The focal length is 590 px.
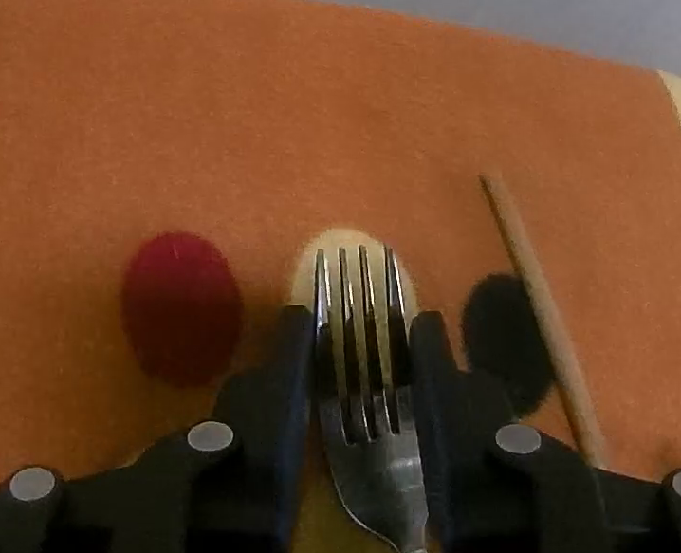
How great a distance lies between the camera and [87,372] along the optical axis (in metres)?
0.119

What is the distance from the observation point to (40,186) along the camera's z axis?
13.0 cm

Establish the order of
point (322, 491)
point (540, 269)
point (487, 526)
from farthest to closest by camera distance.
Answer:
point (540, 269) > point (322, 491) > point (487, 526)

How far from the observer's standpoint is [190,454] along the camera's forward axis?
7.9 cm

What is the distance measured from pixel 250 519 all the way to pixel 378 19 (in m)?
0.152

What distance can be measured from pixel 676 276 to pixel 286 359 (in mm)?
130

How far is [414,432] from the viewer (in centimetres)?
12.4

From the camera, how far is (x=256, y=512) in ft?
0.241

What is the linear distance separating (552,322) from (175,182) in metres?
0.103

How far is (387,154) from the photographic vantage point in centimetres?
15.5

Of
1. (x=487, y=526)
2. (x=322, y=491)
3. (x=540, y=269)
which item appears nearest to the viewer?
(x=487, y=526)

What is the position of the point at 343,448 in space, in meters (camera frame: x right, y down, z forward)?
(0.001, 0.037, 0.123)

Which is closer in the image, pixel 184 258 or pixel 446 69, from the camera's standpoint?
pixel 184 258

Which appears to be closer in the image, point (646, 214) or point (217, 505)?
point (217, 505)

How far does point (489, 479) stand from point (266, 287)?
73mm

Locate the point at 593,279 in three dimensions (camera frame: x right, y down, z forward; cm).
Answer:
(7.1, 0.2, 15.5)

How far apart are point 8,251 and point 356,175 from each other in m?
0.090

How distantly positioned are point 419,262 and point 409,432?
0.143 feet

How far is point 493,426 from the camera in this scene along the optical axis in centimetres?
8.7

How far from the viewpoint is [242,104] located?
0.150 m

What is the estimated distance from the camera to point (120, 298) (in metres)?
0.126

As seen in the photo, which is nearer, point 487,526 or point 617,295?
point 487,526

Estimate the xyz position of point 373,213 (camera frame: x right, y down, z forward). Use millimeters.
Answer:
(8, -16, 147)
